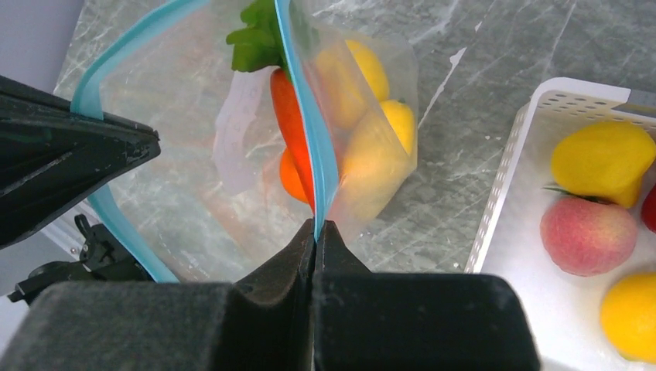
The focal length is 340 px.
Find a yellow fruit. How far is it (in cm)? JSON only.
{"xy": [602, 158], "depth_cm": 27.7}
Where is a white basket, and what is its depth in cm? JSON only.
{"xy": [570, 103], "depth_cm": 28.9}
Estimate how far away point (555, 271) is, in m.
0.350
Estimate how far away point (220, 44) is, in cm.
43.0
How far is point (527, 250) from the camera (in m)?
0.356
